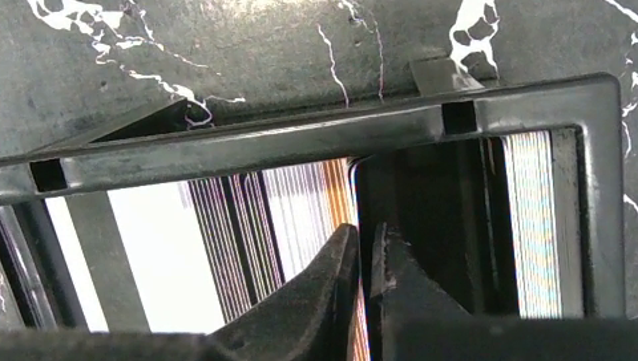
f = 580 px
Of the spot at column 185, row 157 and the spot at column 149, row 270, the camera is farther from the spot at column 149, row 270.
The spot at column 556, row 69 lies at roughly 18.7 cm from the camera.
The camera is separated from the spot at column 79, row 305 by 16.5 cm.
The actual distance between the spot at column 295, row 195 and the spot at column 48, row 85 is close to 10.3 cm.
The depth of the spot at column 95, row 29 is 20.0 cm.
